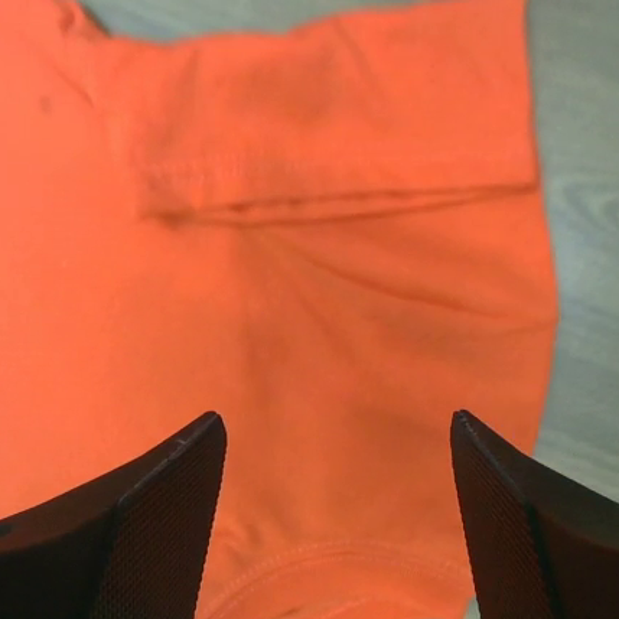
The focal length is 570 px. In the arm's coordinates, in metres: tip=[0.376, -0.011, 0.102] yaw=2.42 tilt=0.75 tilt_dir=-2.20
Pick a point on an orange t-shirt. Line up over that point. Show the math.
Orange t-shirt: pixel (282, 231)
Where the gripper would land: (360, 369)
Offset right in the picture ≈ -0.032 m
Offset up in the picture ≈ 0.057 m
Picture right, in the arm's axes = (cos(yaw), sin(yaw)) = (cos(2.42), sin(2.42)) = (-0.751, 0.661)
Picture up, in the arm's axes = (-sin(yaw), cos(yaw)) = (-0.661, -0.751)
Move = offset right * picture right + offset up * picture up = -0.032 * (-0.751, 0.661) + 0.057 * (-0.661, -0.751) = (-0.014, -0.064) m
Target = tip + move = (0.376, -0.011) + (-0.014, -0.064) = (0.362, -0.075) m
Distance to move = sqrt((-0.014)^2 + (-0.064)^2) = 0.066 m
Lined up already (within 0.02 m)? 0.066 >= 0.02, so no
